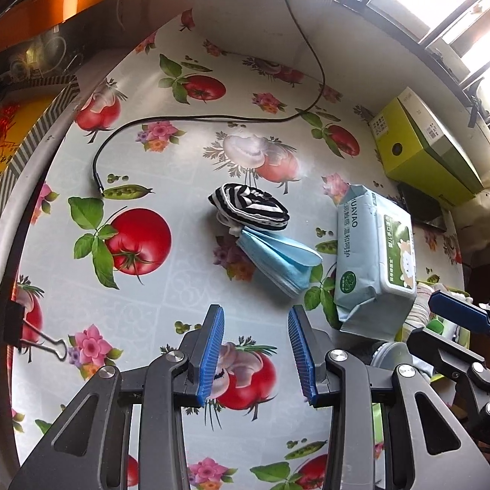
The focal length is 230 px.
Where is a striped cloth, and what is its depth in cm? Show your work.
Pixel: (244, 204)
Edge pixels: (208, 197), (289, 215)
Apparent span = sqrt((289 - 208)^2 + (215 - 197)^2) = 83 px
Real span: about 8.3 cm
Distance from the camera = focal length * real span / apparent span = 230 * 8.3 / 83 = 23.0 cm
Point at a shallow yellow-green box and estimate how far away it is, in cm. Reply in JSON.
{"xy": [420, 153], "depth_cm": 28.6}
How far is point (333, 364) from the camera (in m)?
0.074
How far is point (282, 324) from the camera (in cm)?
23.0
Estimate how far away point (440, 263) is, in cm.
35.9
